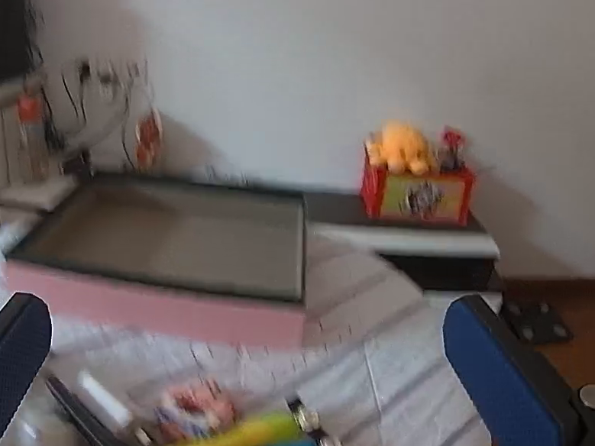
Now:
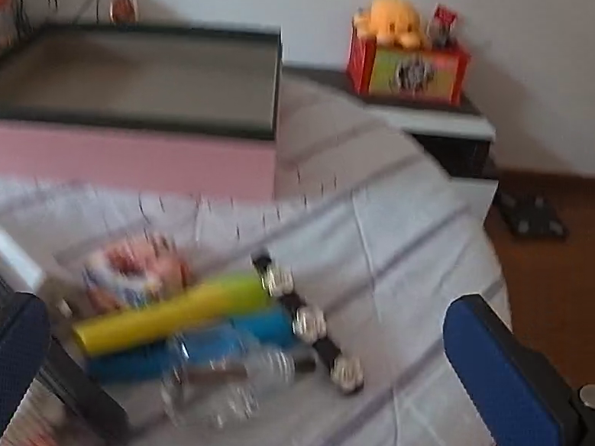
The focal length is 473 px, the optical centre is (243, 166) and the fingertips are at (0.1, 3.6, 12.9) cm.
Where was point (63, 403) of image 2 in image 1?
out of view
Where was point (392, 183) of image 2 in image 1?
[397, 331]
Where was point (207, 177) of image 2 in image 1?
[245, 330]
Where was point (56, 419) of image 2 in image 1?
out of view
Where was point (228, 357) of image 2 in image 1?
out of view
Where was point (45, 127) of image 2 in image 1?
[106, 282]
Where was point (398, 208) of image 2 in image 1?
[401, 353]
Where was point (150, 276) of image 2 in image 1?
[210, 415]
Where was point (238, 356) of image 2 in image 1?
out of view
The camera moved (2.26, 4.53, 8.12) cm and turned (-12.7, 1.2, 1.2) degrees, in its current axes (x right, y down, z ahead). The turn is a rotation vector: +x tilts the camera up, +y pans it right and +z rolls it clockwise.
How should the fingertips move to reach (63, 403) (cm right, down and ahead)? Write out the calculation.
Match in image 1: out of view, so can't triangulate
Estimated depth ≈ 17.5 cm
Right of the camera ≈ -7.8 cm
Down from the camera ≈ 10.3 cm
From the fingertips = (right, down, depth) - fingertips = (-7.8, 10.3, 17.5) - (0.1, 3.6, 12.9) = (-7.9, 6.7, 4.6) cm
Would closing now pinch that exact spot? no
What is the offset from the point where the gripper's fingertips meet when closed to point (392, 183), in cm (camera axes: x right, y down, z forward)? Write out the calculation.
Match in image 1: (397, 331)
Lens distortion: too large to triangulate
Estimated depth ≈ 35.8 cm
Right of the camera ≈ 11.7 cm
Down from the camera ≈ 1.4 cm
From the fingertips = (right, down, depth) - fingertips = (11.7, 1.4, 35.8) - (0.1, 3.6, 12.9) = (11.6, -2.2, 22.9) cm
Would closing now pinch that exact spot? no
